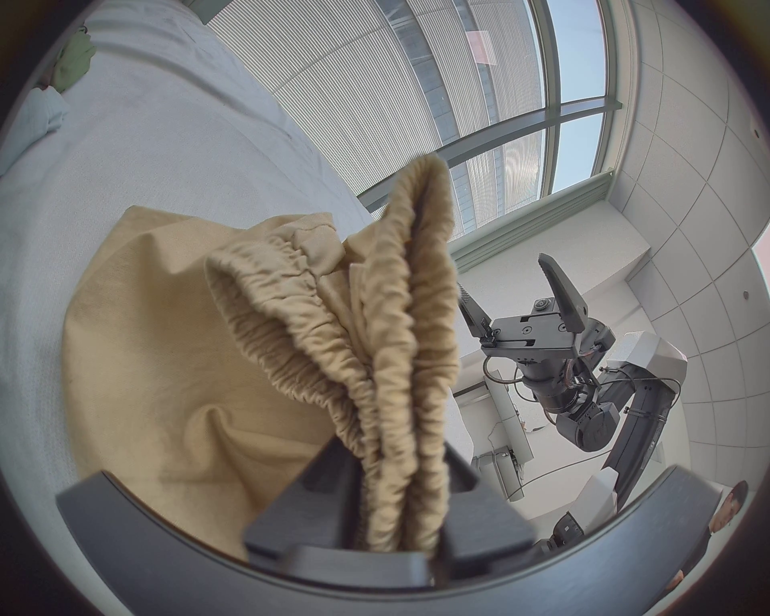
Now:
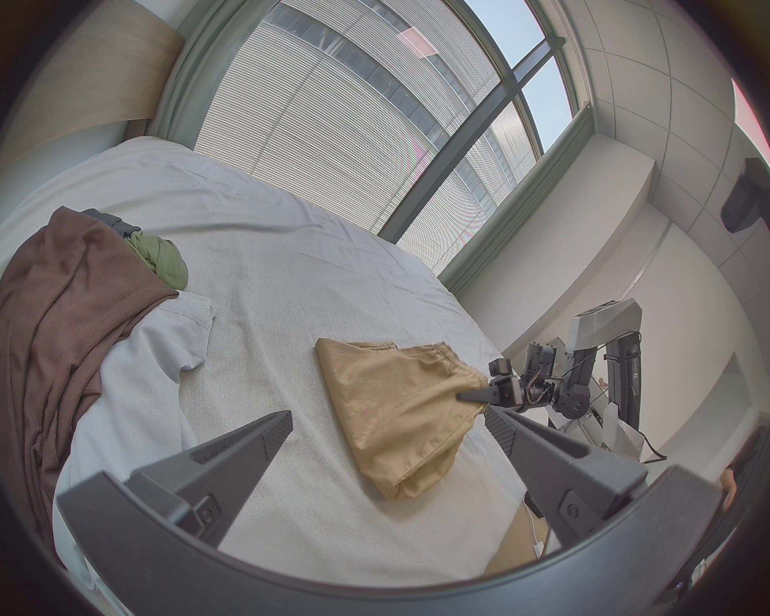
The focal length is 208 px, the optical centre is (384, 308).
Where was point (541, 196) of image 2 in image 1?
[530, 233]
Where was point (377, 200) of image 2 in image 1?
[369, 158]
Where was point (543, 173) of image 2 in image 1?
[539, 212]
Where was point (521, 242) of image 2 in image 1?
[494, 267]
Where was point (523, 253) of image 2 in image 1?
[492, 278]
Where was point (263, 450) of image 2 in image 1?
on the gripper
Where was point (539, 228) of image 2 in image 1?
[516, 262]
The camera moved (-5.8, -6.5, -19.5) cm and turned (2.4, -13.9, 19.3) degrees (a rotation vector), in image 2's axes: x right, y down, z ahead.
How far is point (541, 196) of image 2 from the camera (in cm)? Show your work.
Match in image 1: (530, 233)
Lens distortion: too large to triangulate
Depth by eye ≈ 160.7 cm
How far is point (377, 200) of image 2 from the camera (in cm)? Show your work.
Match in image 1: (369, 158)
Lens distortion: too large to triangulate
Depth by eye ≈ 130.8 cm
